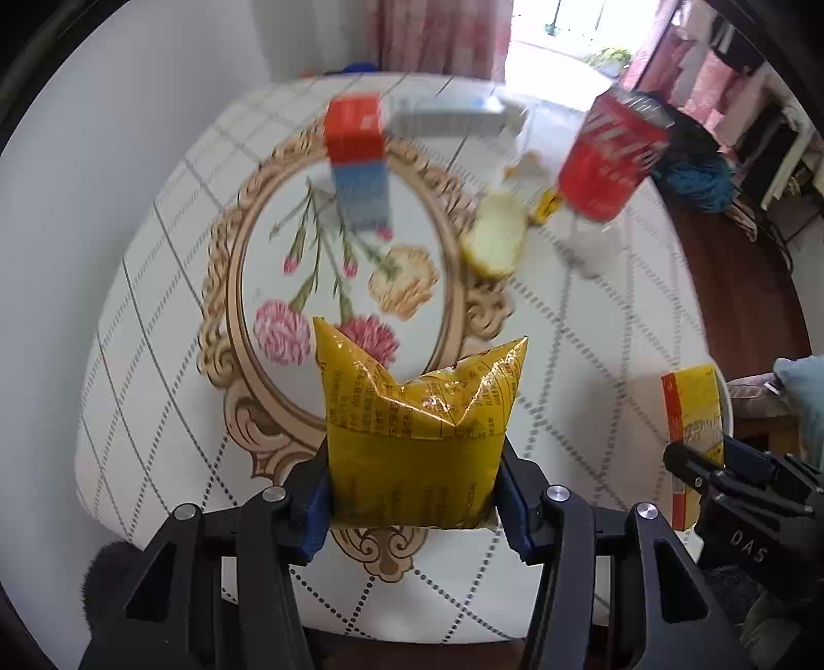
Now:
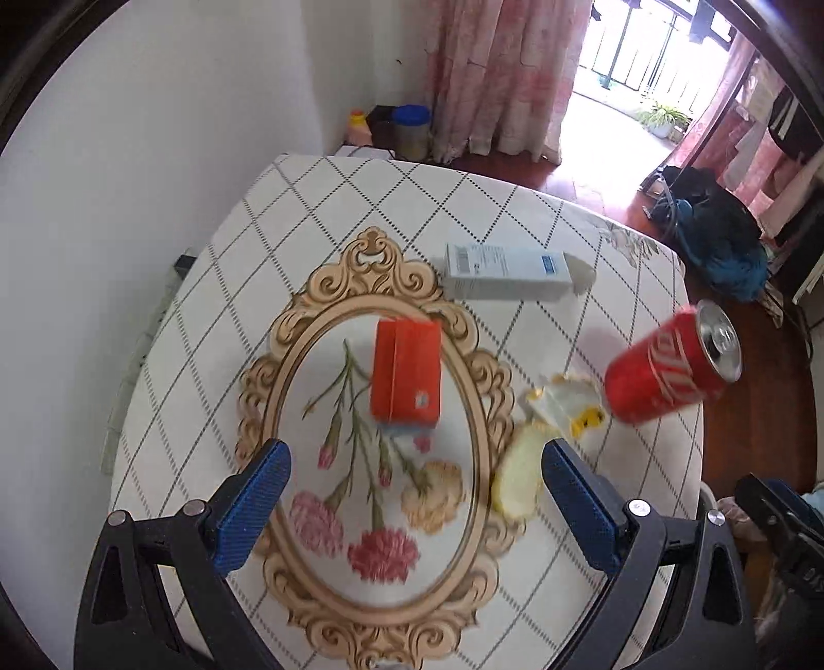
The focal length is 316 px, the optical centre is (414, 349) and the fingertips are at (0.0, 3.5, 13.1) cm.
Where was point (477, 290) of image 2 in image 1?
[421, 127]
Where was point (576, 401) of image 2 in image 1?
[531, 189]
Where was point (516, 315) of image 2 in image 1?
[461, 144]
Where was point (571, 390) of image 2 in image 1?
[524, 179]
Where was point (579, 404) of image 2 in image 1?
[535, 191]
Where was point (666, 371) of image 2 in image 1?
[603, 133]
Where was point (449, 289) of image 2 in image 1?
[397, 130]
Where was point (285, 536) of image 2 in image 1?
[248, 354]
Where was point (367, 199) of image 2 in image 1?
[321, 99]
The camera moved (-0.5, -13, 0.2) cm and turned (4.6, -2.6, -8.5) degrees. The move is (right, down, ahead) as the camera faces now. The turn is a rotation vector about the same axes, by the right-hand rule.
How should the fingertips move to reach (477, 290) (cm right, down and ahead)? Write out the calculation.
In image 1: (421, 127)
Lens distortion: too large to triangulate
Depth by eye: about 24.3 cm
Right of the camera: about 4.9 cm
Down from the camera: about -4.7 cm
Offset = (right, down, depth) - fingertips = (4.9, -4.7, 24.3) - (0.0, 3.5, 13.1) = (4.9, -8.2, 11.2) cm
Is that point where the fingertips would close? no
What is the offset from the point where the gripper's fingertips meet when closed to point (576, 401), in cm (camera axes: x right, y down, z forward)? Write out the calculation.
In image 1: (531, 189)
Lens distortion: too large to triangulate
Depth by eye: about 21.5 cm
Right of the camera: about 12.3 cm
Down from the camera: about 3.9 cm
Offset = (right, down, depth) - fingertips = (12.3, 3.9, 21.5) - (0.0, 3.5, 13.1) = (12.3, 0.4, 8.4) cm
Is that point where the fingertips would close? no
